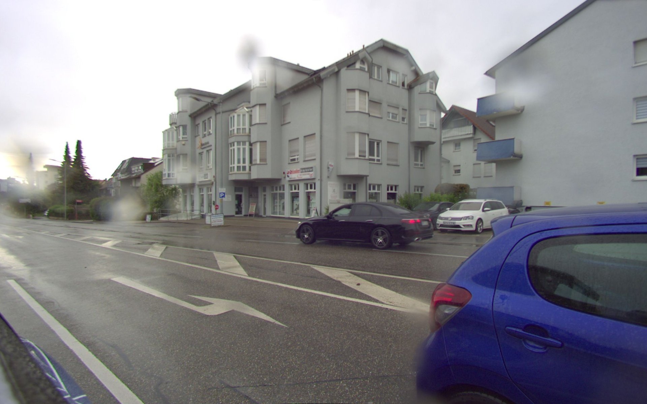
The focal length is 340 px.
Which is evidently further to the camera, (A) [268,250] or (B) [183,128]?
(B) [183,128]

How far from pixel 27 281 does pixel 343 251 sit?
294 inches

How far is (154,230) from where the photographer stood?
2242cm

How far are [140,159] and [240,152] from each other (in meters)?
56.1

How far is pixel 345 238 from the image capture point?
11106 mm

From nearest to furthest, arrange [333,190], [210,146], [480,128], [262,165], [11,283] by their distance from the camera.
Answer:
[11,283]
[333,190]
[262,165]
[210,146]
[480,128]

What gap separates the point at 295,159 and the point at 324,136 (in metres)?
3.62

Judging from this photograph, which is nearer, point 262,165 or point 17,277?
point 17,277

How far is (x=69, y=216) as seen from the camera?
163 ft

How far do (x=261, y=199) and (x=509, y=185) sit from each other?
1854 centimetres

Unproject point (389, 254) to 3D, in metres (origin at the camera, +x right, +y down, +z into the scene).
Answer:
(1.98, 1.45, 9.33)

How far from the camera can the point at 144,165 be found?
59.7 metres

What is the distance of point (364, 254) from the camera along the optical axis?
9394mm

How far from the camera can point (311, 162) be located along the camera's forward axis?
23.0 metres

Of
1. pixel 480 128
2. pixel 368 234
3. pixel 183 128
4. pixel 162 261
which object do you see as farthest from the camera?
pixel 480 128

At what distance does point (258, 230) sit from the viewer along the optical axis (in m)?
19.3

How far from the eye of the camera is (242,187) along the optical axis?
29806mm

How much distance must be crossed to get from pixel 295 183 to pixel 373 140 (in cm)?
658

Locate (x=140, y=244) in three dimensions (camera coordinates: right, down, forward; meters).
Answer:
(-7.13, 1.68, 13.43)

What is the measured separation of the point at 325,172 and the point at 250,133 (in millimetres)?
8041

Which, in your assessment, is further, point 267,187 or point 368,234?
point 267,187

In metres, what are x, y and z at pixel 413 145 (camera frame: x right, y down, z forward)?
(7.91, -4.46, 27.83)

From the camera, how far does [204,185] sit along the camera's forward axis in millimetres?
30165
